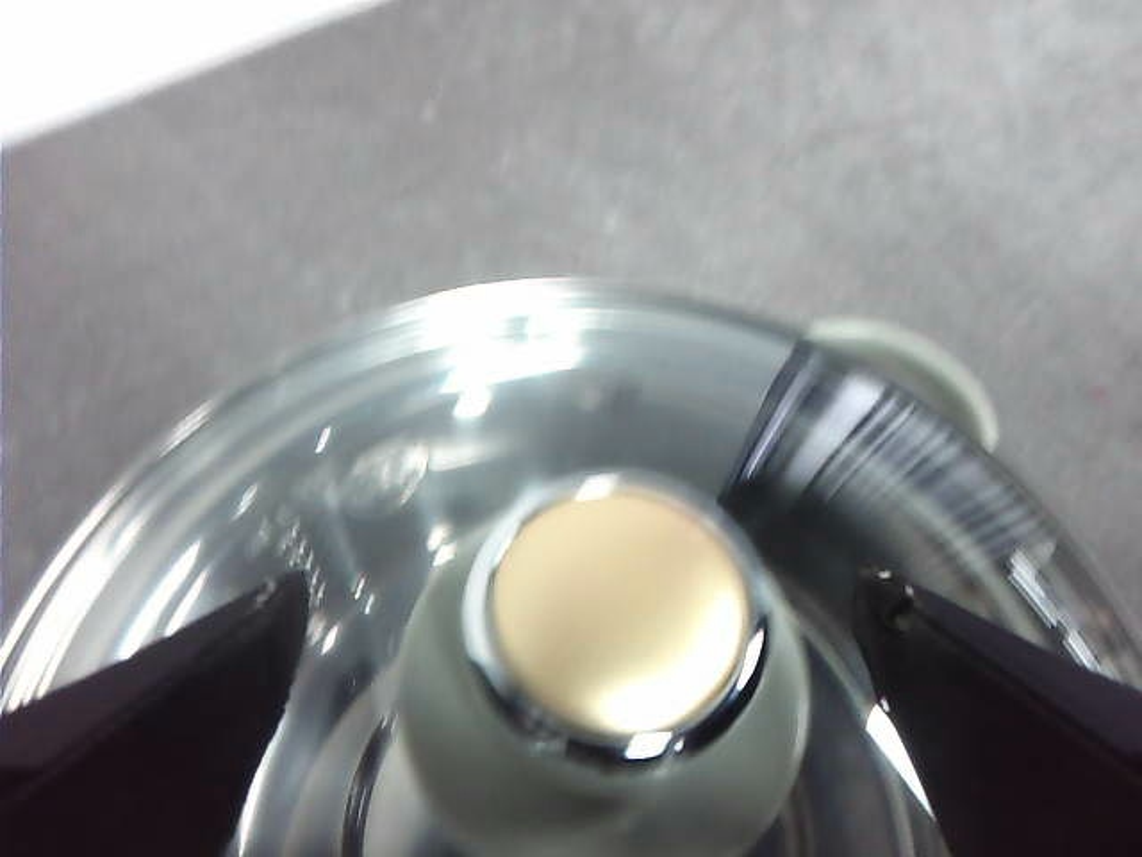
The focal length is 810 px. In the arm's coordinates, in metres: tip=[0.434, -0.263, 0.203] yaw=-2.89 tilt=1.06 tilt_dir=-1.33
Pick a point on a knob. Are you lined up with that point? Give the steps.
Knob: pixel (616, 625)
Spot straight below the gripper: (583, 593)
Error right in the image ≈ 0.005 m
Error up in the image ≈ -0.006 m
Image right, in the arm's axes = (cos(yaw), sin(yaw)) = (cos(-2.89), sin(-2.89)) = (-0.969, -0.249)
Image up, in the arm's axes = (-sin(yaw), cos(yaw)) = (0.249, -0.969)
Move = error right · image right + error up · image up = 0.005 · (-0.969, -0.249) + (-0.006) · (0.249, -0.969) = (-0.006, 0.005) m
Goal = tip + move = (0.434, -0.263) + (-0.006, 0.005) = (0.428, -0.258) m
Distance to move = √((-0.006)² + 0.005²) = 0.008 m
Lined up (within 0.02 m)? 0.008 < 0.02, so yes
